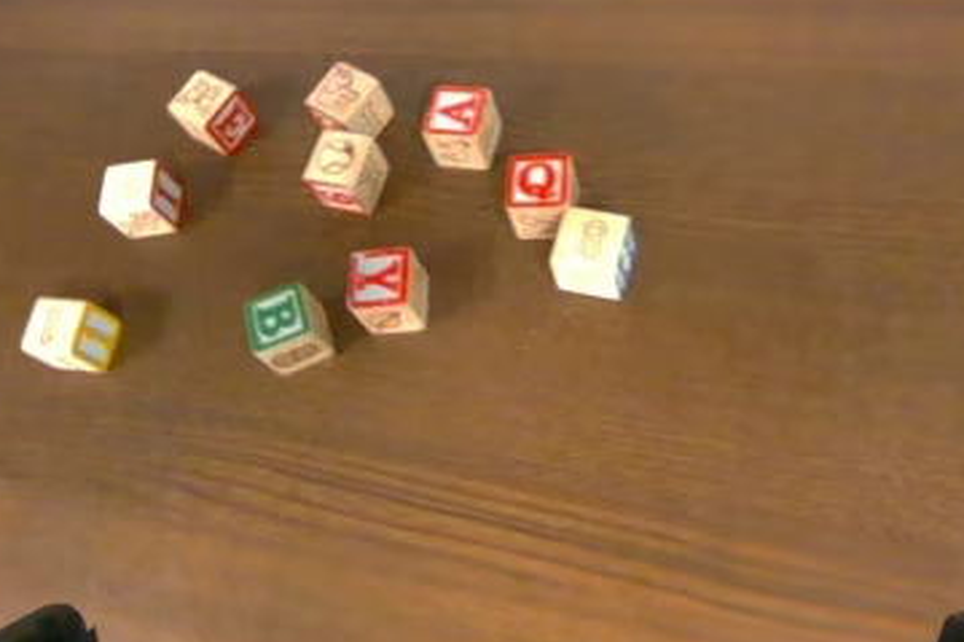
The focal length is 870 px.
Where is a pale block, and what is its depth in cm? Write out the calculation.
Position in the image: (597, 232)
Opposite edges: (586, 295), (601, 213)
Apparent size = √((601 − 586)² + (295 − 213)²) = 83 px
Real size ≈ 4.0 cm
Distance from the camera = focal length × real size / apparent size = 870 × 4.0 / 83 = 41.9 cm
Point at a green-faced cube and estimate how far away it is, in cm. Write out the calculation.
Position in the image: (285, 312)
Opposite edges: (274, 291), (300, 368)
Apparent size = √((300 − 274)² + (368 − 291)²) = 81 px
Real size ≈ 4.0 cm
Distance from the camera = focal length × real size / apparent size = 870 × 4.0 / 81 = 43.0 cm
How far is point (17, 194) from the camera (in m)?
0.532
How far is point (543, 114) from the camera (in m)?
0.480
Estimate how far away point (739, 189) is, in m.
0.438
